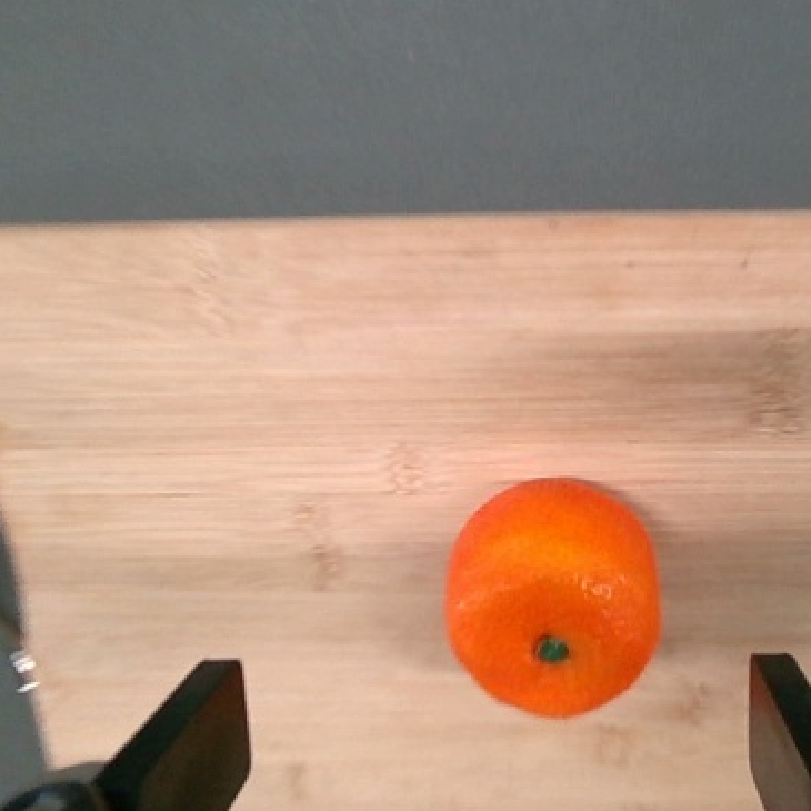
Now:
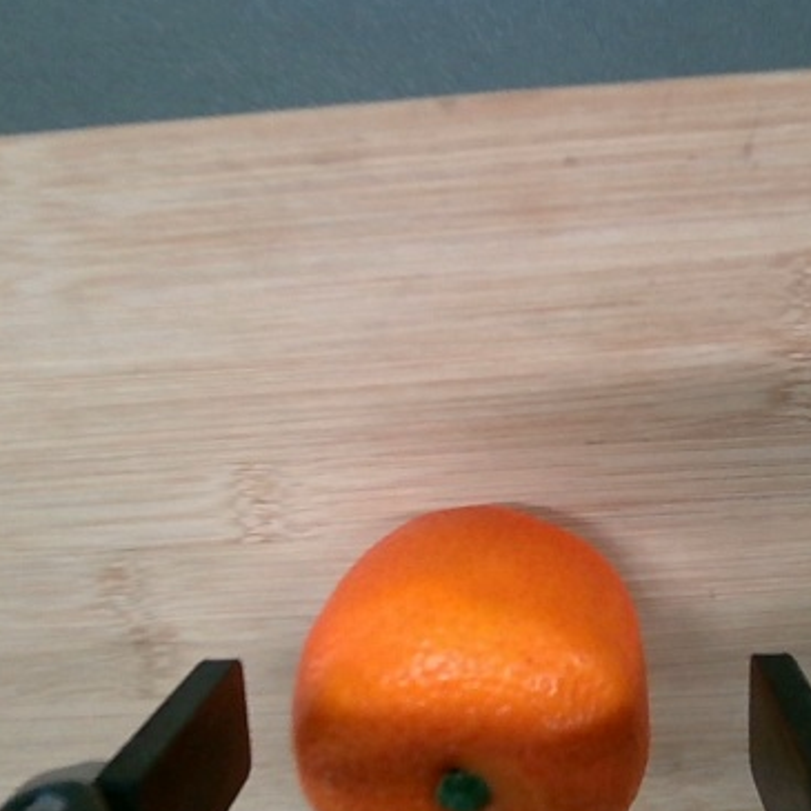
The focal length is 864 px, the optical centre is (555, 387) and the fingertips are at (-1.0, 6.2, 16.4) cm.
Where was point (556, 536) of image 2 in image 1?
[607, 503]
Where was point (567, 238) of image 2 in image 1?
[624, 312]
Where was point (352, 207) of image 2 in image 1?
[485, 284]
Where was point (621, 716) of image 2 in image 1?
[646, 612]
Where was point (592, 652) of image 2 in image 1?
[632, 574]
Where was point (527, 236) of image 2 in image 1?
[599, 309]
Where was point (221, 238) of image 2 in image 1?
[397, 298]
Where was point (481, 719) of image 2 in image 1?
[567, 608]
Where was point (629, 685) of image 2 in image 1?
[652, 596]
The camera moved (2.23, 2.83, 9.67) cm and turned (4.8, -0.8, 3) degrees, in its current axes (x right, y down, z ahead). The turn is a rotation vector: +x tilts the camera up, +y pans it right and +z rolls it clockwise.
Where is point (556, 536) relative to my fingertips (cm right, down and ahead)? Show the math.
Same point in image 1: (607, 503)
Lens distortion: small
Corrected for the turn = (607, 503) rotated by (-4.8, 0.8, -3) degrees = (628, 575)
Shift in x = 628 - 556 = 72 px
Pixels from centre = 628 - 555 = 73 px
Depth = (focal length · move right - pixels from centre · move ahead) / shift = (864 · 2.23 - 73 · 9.67) / 72 = (1926.72 - 705.91) / 72 = 1220.81 / 72 = 17.0 cm
Right of the camera = (x - centre x) · depth / focal length = (556 - 555) · 17.0 / 864 = 0.0 cm
Down from the camera = (y - centre y) · depth / focal length = (536 - 387) · 17.0 / 864 = 2.9 cm
From the fingertips = (right, down, depth) - fingertips = (0.0, 2.9, 17.0) - (-1.0, 6.2, 16.4) = (1.0, -3.3, 0.6) cm
Would closing now pinch that exact spot? no
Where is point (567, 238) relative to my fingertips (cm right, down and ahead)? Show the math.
Same point in image 1: (624, 312)
Lens distortion: small
Corrected for the turn = (624, 312) rotated by (-4.8, 0.8, -3) degrees = (634, 381)
Shift in y = 381 - 238 = 143 px
Pixels from centre = 381 - 387 = -6 px
Depth = (focal length · move down - pixels from centre · move ahead) / shift = (864 · 2.83 - (-6) · 9.67) / 143 = (2445.12 - (-58.02)) / 143 = 2503.14 / 143 = 17.5 cm
Right of the camera = (x - centre x) · depth / focal length = (567 - 555) · 17.5 / 864 = 0.2 cm
Down from the camera = (y - centre y) · depth / focal length = (238 - 387) · 17.5 / 864 = -3.0 cm
From the fingertips = (right, down, depth) - fingertips = (0.2, -3.0, 17.5) - (-1.0, 6.2, 16.4) = (1.2, -9.2, 1.1) cm
Would closing now pinch that exact spot? no
